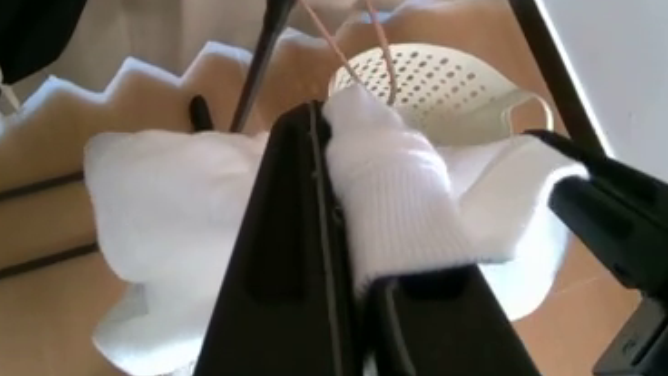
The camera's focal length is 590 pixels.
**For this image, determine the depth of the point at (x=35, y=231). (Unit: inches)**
50.1 inches

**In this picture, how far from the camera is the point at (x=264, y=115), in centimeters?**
149.1 centimeters

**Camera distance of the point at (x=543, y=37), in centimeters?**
170.6 centimeters

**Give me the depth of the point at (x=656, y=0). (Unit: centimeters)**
136.8 centimeters

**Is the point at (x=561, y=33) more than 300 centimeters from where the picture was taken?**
no

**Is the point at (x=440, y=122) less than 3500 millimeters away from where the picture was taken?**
yes

